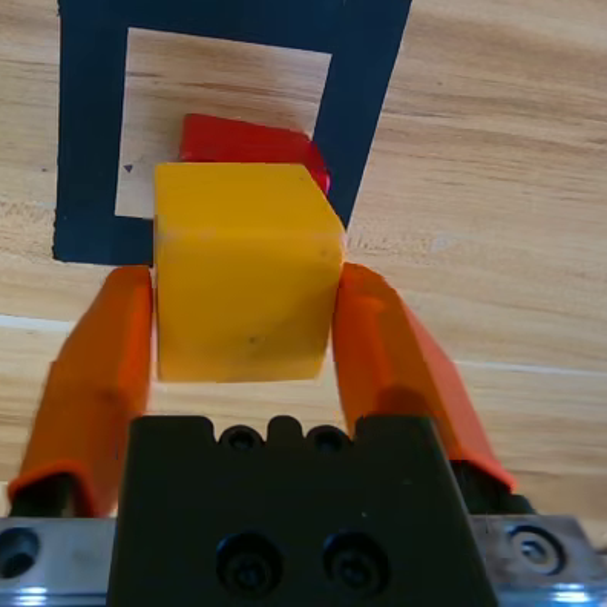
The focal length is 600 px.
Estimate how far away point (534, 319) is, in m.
0.236
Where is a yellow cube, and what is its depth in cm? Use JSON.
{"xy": [239, 272], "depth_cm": 12.9}
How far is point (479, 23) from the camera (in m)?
0.181
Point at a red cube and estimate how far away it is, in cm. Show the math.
Pixel: (247, 144)
Edge pixels: (182, 131), (327, 167)
Span in the image = √((327 - 182)² + (167 - 131)²) = 149 px
Physical span ≈ 4.7 cm
Distance = focal length · physical span / span in the image = 600 · 4.7 / 149 = 18.9 cm
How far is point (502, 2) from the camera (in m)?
0.178
